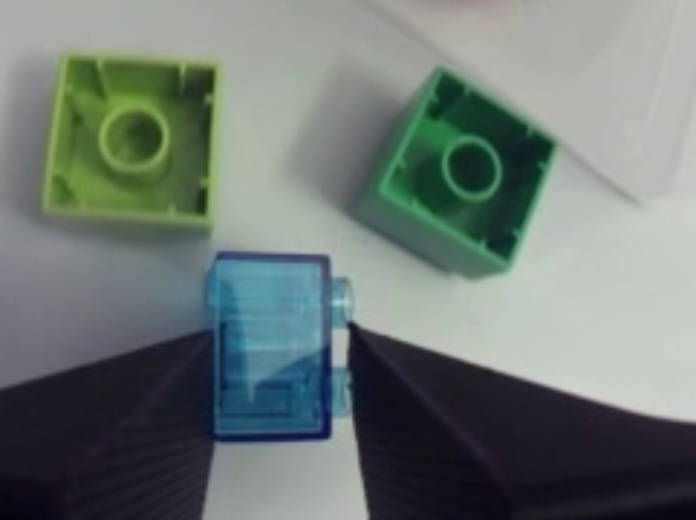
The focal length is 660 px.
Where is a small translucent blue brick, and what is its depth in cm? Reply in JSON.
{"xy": [275, 327], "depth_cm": 10.5}
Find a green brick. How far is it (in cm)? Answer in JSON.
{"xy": [457, 171], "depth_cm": 13.5}
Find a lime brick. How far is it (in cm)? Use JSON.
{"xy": [131, 140], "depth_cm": 12.5}
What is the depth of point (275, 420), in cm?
10.2
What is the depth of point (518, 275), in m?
0.15
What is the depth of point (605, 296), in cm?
14.9
